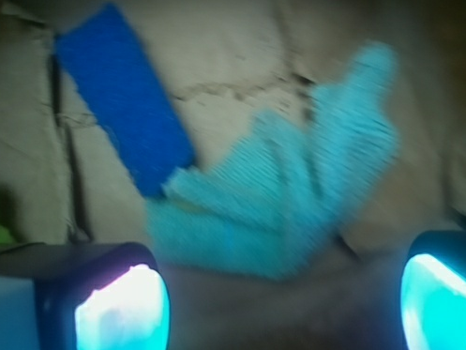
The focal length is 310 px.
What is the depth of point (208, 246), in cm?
12.0
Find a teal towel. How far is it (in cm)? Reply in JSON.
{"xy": [256, 215], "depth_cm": 11.8}
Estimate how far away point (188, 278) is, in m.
0.12
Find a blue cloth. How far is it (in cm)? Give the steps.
Location: (101, 54)
Edge pixels: (83, 25), (173, 170)
Size in pixels = √((173 - 83)² + (170 - 25)²) = 171 px
Real size ≈ 6.5 cm
Distance from the camera = focal length × real size / size in pixels = 310 × 6.5 / 171 = 11.8 cm
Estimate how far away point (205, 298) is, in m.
0.12
